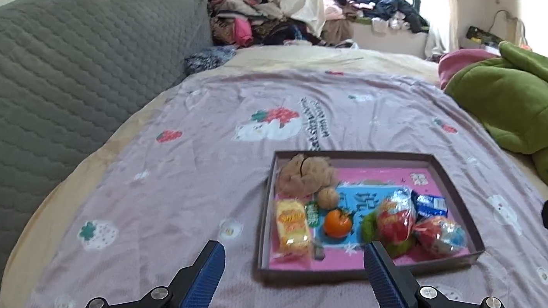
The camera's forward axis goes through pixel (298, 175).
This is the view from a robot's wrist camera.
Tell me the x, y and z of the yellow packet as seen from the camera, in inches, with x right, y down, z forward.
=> -0.2, 2.3, 11.5
